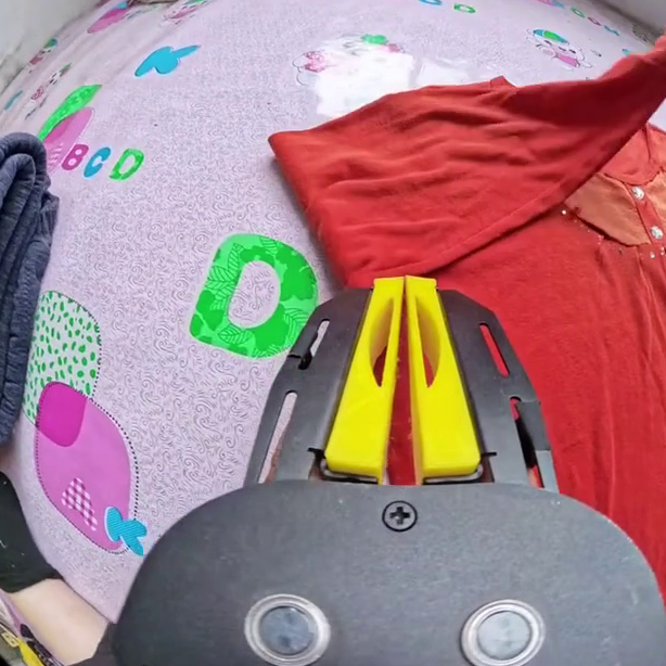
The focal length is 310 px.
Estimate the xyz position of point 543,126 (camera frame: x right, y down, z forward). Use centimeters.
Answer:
(17.8, -17.6, 18.1)

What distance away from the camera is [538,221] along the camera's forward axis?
6.87 inches

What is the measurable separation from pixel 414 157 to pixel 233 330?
0.171 metres

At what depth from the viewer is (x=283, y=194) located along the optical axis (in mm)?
202

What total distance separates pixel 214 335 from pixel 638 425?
11.69 inches

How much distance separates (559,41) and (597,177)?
31.7cm

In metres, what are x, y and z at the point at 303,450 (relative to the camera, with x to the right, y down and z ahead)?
(-0.008, 0.028, 0.070)

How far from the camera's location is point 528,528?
4.4 centimetres

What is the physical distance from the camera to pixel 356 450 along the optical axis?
6.9 cm

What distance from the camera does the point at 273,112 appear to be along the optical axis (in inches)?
8.70

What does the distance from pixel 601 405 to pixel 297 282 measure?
21.6cm

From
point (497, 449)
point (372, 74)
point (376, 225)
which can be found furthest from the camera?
point (372, 74)

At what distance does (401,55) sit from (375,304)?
0.305 m

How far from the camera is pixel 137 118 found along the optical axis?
0.242m

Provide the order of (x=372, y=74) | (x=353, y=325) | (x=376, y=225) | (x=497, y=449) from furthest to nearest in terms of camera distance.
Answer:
1. (x=372, y=74)
2. (x=376, y=225)
3. (x=353, y=325)
4. (x=497, y=449)

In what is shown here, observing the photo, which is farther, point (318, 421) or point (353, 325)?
point (353, 325)

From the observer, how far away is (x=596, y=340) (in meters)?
0.157

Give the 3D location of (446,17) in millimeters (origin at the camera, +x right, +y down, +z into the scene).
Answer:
(132, -419, 246)

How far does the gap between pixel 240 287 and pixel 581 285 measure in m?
0.233

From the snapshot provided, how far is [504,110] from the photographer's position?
19.0 cm

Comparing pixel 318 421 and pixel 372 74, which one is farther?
pixel 372 74

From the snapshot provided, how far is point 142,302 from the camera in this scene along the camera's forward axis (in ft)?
0.645

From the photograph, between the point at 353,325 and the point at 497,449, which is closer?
the point at 497,449
